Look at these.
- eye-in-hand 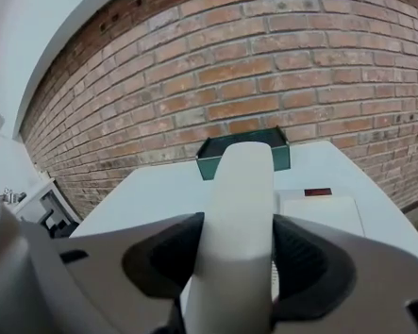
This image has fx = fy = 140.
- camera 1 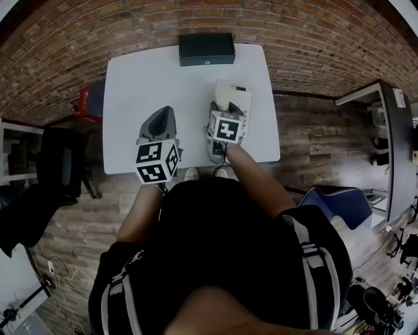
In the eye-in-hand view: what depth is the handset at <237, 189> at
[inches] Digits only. 3.8
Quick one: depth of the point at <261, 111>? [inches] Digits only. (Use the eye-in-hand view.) 15.8
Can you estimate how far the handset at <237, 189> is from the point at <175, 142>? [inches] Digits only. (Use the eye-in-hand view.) 18.9
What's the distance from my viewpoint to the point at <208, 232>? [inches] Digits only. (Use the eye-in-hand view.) 3.6
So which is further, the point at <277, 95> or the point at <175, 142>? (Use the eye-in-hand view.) point at <175, 142>
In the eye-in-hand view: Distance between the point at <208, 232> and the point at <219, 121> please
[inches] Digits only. 16.3
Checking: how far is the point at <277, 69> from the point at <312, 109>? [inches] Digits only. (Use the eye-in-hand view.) 6.7
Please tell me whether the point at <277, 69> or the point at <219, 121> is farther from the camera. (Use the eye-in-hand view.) point at <219, 121>
